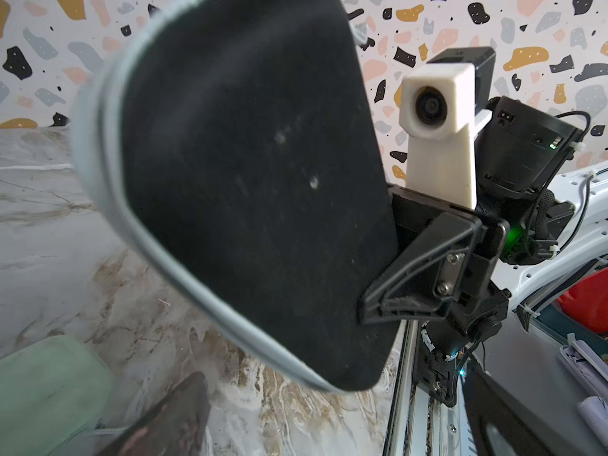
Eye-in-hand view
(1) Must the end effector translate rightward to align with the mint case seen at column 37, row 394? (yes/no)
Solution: no
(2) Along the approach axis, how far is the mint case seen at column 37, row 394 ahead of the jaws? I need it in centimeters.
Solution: around 5.5cm
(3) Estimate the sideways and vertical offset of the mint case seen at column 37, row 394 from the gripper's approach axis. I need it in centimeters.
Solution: 21.8cm to the left, 9.0cm down
